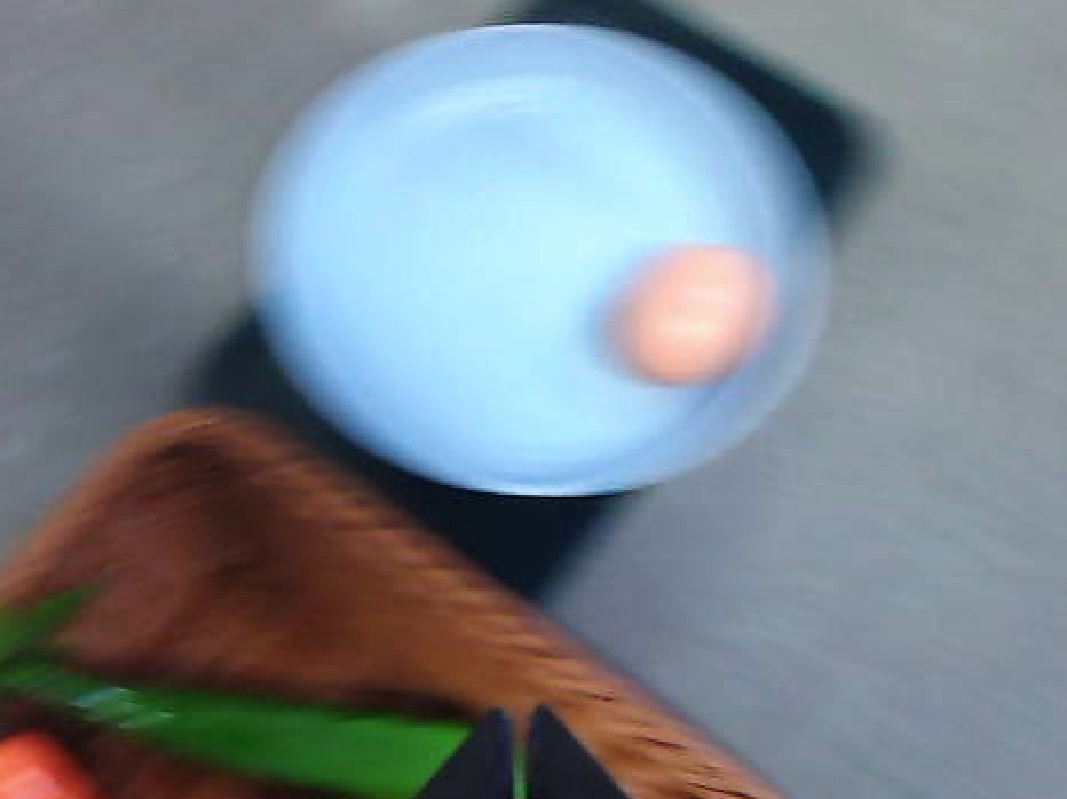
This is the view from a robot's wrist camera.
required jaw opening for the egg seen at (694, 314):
0.061 m
